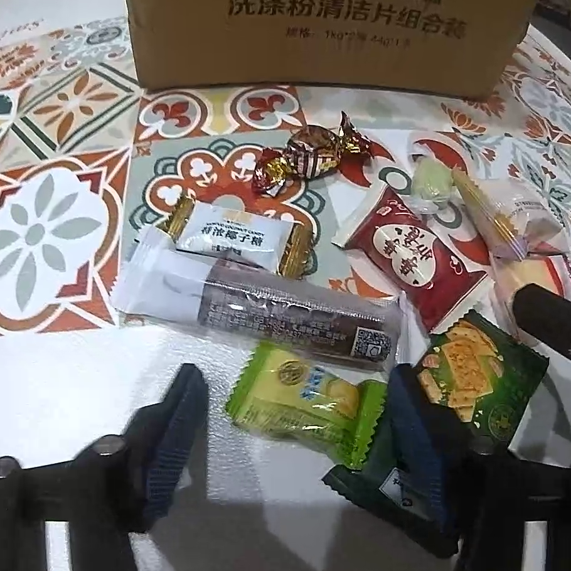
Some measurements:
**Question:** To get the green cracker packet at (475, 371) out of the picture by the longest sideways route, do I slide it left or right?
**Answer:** left

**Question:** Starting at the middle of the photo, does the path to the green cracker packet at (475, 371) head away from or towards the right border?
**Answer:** towards

